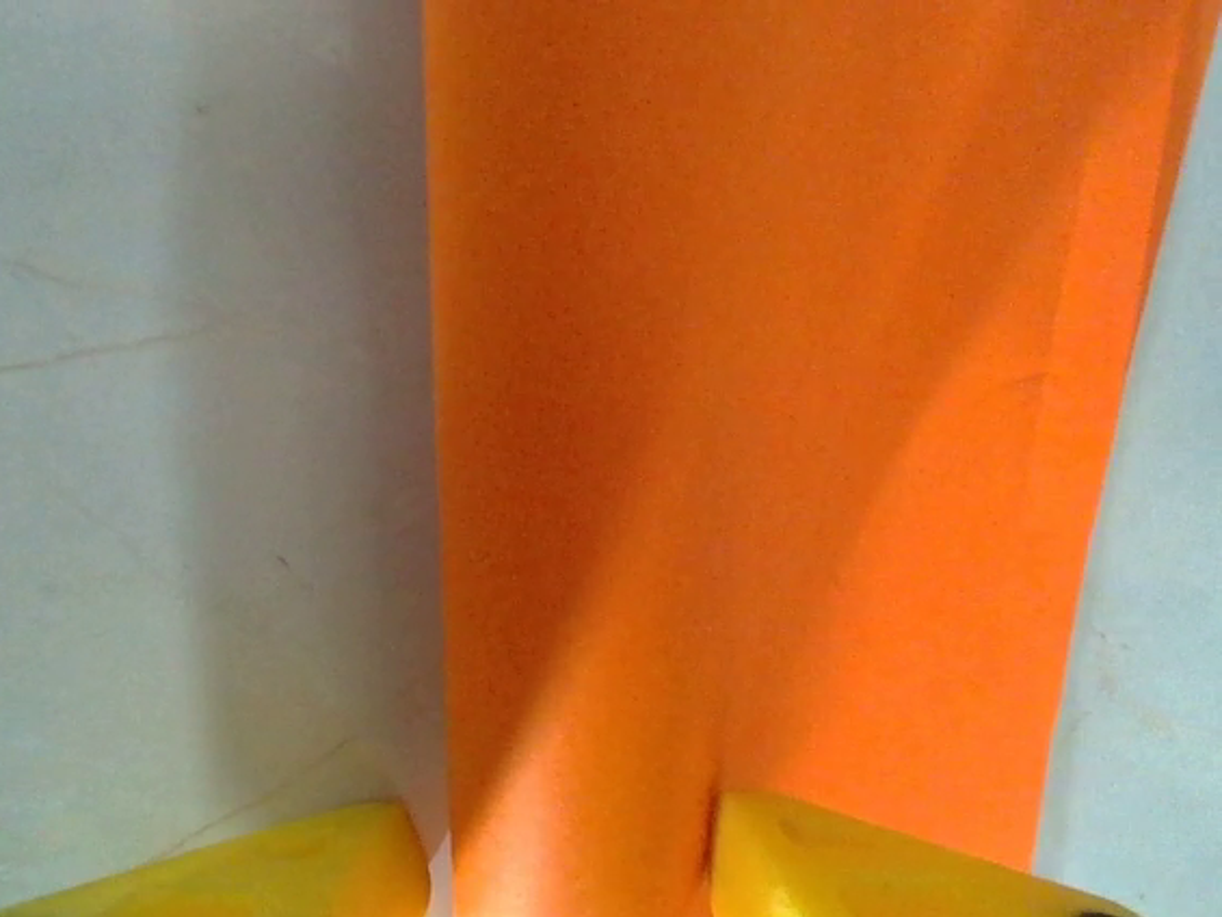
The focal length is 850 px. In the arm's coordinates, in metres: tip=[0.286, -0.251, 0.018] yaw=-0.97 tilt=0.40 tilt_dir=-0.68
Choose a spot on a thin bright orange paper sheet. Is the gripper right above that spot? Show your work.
Thin bright orange paper sheet: at (792, 271)
Spot straight below the gripper: (545, 834)
Offset right in the image ≈ 0.022 m
Offset up in the image ≈ 0.059 m
Image right, in the arm's axes = (cos(yaw), sin(yaw)) = (cos(-0.97), sin(-0.97)) = (0.565, -0.825)
Image up, in the arm's axes = (-sin(yaw), cos(yaw)) = (0.825, 0.565)
Move = offset right × image right + offset up × image up = 0.022 × (0.565, -0.825) + 0.059 × (0.825, 0.565) = (0.061, 0.015) m
Goal = tip + move = (0.286, -0.251) + (0.061, 0.015) = (0.347, -0.236) m
Length of the move = √(0.061² + 0.015²) = 0.063 m
Lined up (within 0.02 m)? 0.063 ≥ 0.02, so no
